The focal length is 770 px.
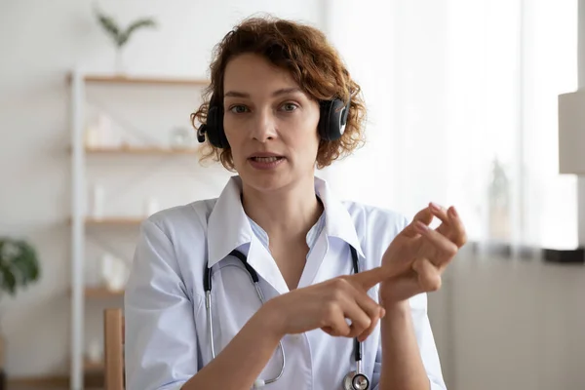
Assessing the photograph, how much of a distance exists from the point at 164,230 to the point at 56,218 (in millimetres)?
3471

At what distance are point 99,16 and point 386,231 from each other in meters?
3.53

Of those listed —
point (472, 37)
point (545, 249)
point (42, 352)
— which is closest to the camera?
point (545, 249)

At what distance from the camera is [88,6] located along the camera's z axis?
4816 mm

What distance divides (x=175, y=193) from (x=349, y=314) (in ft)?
12.7

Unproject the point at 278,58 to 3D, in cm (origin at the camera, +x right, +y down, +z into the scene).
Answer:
(-3, -27, 149)

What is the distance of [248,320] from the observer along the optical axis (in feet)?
4.50

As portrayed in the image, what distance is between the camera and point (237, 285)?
5.03 feet

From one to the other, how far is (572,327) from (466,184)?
887 millimetres

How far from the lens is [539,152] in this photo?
2.88m

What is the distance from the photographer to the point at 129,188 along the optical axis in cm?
487

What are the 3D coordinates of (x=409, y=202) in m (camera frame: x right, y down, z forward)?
(0.59, 0.04, 3.89)

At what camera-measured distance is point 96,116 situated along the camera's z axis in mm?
4852

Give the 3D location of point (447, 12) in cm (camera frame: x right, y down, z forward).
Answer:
(73, -86, 360)

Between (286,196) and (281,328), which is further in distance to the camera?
(286,196)

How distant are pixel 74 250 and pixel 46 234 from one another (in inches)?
12.1

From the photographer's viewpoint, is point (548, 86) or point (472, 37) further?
point (472, 37)

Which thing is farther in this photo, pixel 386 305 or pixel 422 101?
pixel 422 101

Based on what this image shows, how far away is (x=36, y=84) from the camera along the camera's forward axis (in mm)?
4781

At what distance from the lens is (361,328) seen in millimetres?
1169

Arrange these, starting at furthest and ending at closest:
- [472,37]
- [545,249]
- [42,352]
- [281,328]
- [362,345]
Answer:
[42,352] → [472,37] → [545,249] → [362,345] → [281,328]

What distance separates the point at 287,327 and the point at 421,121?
2.68m

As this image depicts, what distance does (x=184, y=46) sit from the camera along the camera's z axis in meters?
4.92
